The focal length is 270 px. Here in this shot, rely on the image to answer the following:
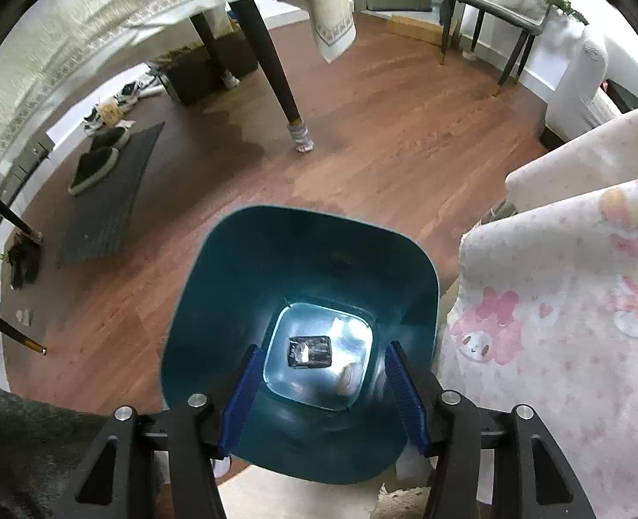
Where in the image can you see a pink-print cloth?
[562, 311]

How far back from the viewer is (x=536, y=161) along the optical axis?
0.433 feet

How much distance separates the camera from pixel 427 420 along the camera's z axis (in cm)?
6.4

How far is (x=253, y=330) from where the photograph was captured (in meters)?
0.433

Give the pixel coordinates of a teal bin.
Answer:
[238,298]

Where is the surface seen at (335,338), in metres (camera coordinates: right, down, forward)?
(0.029, 0.139, 0.459)

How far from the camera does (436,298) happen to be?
8.06 inches

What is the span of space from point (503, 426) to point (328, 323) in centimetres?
41.8

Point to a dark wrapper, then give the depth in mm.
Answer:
(309,352), 437 mm

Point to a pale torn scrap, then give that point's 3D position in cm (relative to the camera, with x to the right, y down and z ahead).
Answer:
[345, 376], at (4.6, 20.3, 43.1)

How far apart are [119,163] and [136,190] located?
24.9 centimetres

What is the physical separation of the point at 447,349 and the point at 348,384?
1.022 ft

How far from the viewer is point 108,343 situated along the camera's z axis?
496 mm

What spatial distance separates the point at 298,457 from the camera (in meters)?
0.191

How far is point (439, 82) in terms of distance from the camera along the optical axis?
817mm

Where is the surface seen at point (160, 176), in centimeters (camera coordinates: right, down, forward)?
(-48.6, -26.4, 68.5)

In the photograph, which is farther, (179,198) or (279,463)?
(179,198)

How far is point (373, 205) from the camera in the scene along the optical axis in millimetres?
587

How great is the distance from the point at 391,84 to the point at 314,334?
894 mm

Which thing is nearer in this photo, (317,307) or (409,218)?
(317,307)
